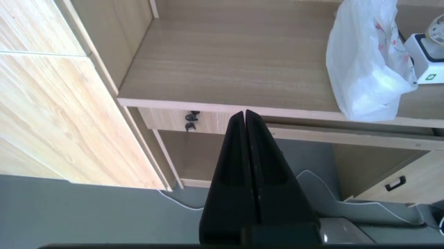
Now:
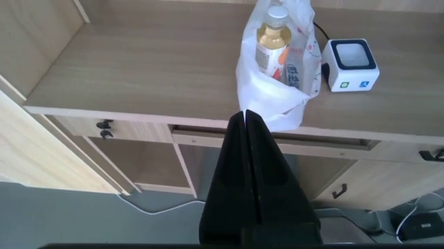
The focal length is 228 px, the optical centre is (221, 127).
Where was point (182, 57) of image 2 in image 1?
[261, 51]
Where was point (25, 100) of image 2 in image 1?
[117, 93]
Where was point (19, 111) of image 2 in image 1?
[108, 104]
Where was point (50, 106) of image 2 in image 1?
[142, 98]
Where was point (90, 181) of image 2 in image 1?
[142, 177]
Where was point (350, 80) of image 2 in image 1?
[437, 72]
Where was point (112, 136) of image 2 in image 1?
[194, 129]
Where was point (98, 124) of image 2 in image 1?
[186, 116]
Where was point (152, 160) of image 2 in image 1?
[195, 156]
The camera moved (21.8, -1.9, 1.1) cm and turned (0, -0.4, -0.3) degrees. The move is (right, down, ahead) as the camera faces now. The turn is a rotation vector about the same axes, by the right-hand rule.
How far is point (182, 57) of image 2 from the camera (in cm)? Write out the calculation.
Match in image 1: (261, 51)
Lens distortion: small
Without the rotation = (261, 51) rotated by (0, 0.4, 0.3) degrees = (263, 51)
Parallax in x = 263 − 182 = 81 px
Pixels from centre = 263 − 221 = 42 px
Depth = (focal length × move right − pixels from centre × move ahead) ÷ parallax = (228 × 21.8 − 42 × 1.1) ÷ 81 = (4970.4 − 46.2) ÷ 81 = 4924.2 ÷ 81 = 60.8 cm
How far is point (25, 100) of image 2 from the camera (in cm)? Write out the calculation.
Match in image 1: (117, 93)
Lens distortion: small
Without the rotation = (117, 93) rotated by (0, 0.4, 0.3) degrees = (119, 93)
Parallax in x = 119 − 25 = 94 px
Pixels from centre = 119 − 221 = -102 px
Depth = (focal length × move right − pixels from centre × move ahead) ÷ parallax = (228 × 21.8 − (-102) × 1.1) ÷ 94 = (4970.4 − (-112.2)) ÷ 94 = 5082.6 ÷ 94 = 54.1 cm
